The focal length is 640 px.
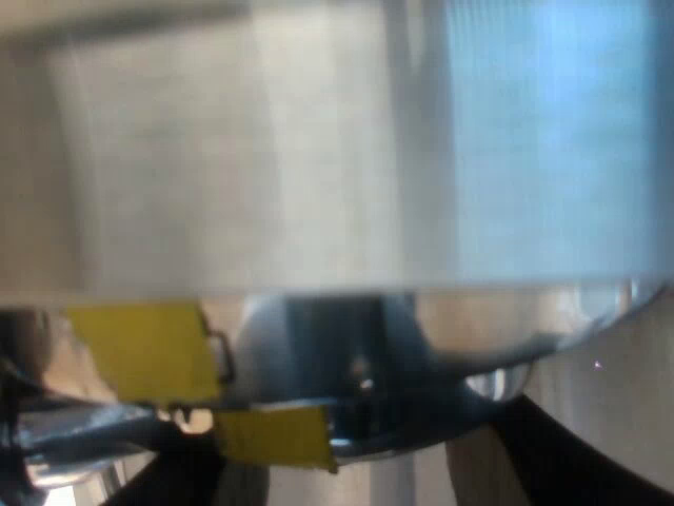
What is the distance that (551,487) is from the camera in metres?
0.080

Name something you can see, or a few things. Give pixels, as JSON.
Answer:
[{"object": "pale steel wall", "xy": [263, 159]}]
